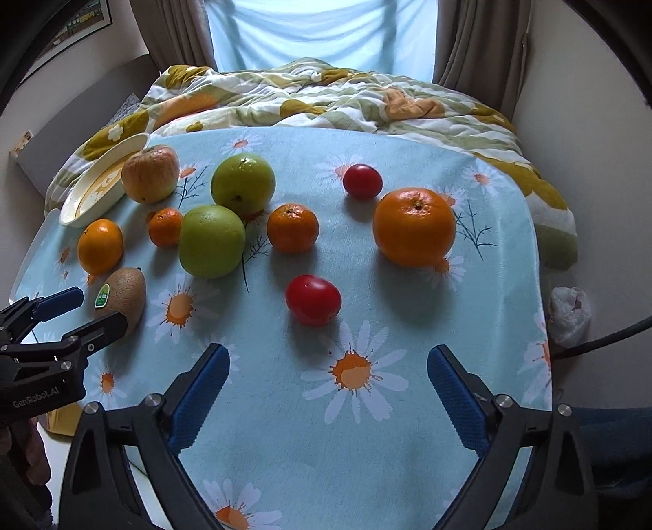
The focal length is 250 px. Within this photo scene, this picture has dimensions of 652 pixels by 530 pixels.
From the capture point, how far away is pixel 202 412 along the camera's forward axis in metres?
0.078

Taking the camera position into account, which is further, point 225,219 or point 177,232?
point 177,232

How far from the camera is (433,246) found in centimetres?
14.3

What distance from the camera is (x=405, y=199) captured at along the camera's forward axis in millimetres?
150

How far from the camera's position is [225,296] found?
0.172m

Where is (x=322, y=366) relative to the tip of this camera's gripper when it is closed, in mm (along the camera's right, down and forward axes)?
(-3, 16, 16)

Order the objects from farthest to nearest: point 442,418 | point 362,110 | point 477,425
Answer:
point 362,110, point 442,418, point 477,425

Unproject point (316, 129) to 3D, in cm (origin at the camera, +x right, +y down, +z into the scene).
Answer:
(-1.3, -19.0, 27.7)

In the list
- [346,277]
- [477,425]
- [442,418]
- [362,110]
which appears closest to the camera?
[477,425]

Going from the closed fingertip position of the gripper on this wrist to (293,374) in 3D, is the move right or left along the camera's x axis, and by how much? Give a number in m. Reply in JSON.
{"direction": "left", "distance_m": 0.021}

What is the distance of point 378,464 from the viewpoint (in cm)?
11.4

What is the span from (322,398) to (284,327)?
0.051 m

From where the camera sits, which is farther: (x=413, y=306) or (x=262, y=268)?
(x=262, y=268)

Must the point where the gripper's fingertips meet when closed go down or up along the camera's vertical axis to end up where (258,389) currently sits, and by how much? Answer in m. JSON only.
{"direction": "down", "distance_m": 0.031}

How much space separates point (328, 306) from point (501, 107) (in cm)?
137.8

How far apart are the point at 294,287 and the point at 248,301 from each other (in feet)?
0.139

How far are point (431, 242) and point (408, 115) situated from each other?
2.310 feet

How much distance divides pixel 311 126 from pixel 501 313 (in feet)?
1.665

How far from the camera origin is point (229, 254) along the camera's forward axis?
6.10 inches

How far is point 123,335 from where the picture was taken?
0.127 meters

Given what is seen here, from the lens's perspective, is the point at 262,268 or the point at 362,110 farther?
the point at 362,110

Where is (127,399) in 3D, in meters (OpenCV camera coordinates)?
(-0.154, 0.094, 0.131)

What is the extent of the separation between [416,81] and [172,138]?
3.482ft

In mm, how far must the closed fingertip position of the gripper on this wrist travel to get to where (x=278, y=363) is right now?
39

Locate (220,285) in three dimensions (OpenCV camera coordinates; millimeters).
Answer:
(-79, 5, 176)

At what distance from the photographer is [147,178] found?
0.189 meters

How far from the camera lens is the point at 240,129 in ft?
0.969
